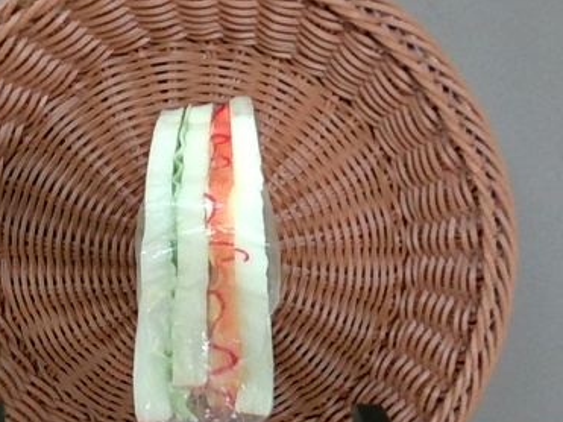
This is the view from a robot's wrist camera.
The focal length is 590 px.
- lens-to-pixel x=249, y=56 distance (centimetres): 30
- pixel x=249, y=56–pixel x=58, y=374 distance (centimetres): 20
- pixel x=284, y=252 z distance from camera (centimetres): 30
- pixel x=460, y=90 z distance from camera (centimetres): 26
